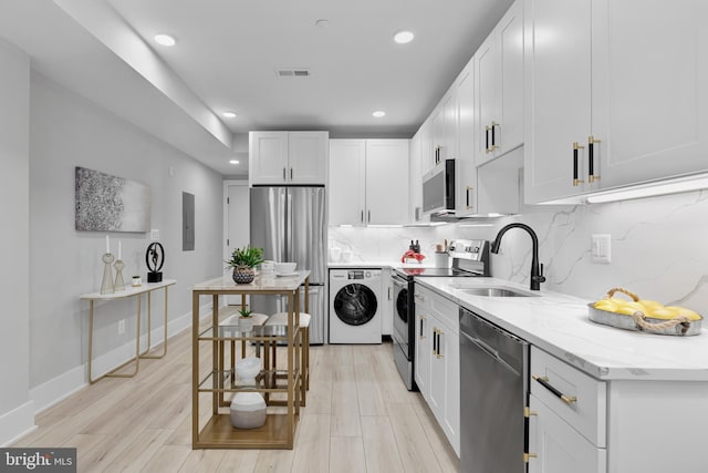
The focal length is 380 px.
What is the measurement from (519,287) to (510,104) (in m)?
1.09

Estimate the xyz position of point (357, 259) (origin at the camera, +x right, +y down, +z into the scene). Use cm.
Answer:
(5, 31, 499)

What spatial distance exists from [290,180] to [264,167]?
1.10 feet

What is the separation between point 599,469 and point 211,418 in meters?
2.27

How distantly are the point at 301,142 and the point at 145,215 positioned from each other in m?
1.89

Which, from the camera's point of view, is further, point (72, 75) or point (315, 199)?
point (315, 199)

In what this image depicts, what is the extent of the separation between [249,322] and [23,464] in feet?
4.34

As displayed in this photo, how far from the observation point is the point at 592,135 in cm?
132

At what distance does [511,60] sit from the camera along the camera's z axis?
6.42ft

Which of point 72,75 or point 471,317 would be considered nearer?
point 471,317

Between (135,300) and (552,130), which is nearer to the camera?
(552,130)

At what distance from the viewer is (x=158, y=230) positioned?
4.36 meters

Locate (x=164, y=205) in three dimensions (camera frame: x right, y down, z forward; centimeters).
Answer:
(-226, -37, 452)

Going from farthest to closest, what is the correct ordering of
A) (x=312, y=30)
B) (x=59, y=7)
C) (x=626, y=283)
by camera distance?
(x=312, y=30) → (x=59, y=7) → (x=626, y=283)

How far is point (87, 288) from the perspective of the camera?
3.21 metres

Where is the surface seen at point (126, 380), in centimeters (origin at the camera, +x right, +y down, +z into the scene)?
(-194, 123, 324)

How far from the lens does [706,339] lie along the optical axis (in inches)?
43.6

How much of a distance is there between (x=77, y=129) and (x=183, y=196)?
1956 mm

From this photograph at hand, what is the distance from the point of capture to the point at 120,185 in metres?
3.59

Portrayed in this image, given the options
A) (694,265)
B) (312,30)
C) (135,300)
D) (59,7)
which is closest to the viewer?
(694,265)

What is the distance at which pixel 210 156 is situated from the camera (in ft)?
17.3

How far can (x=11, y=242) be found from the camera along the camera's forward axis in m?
2.25

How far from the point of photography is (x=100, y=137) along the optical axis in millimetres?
3355
